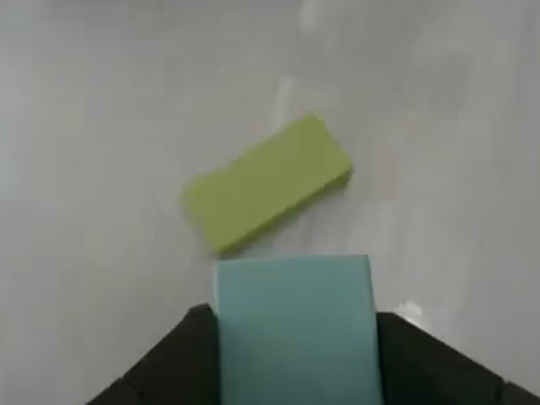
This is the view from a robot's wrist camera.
**Question:** If this scene were split into depth-ordered layers for compositing, would the layer for the yellow-green block at pixel (295, 166) sit below the layer for the mint-teal block at pixel (295, 302)?
(1) no (2) yes
**Answer:** 2

**Question:** If the image were displayed upside down on a monitor, which of the mint-teal block at pixel (295, 302) or the yellow-green block at pixel (295, 166) would a viewer see further up the screen?
(1) the mint-teal block (2) the yellow-green block
**Answer:** 1

**Question:** Moving straight from the camera at a steady speed, which of the yellow-green block at pixel (295, 166) or the mint-teal block at pixel (295, 302) would be reached sooner?
(1) the mint-teal block (2) the yellow-green block
**Answer:** 1

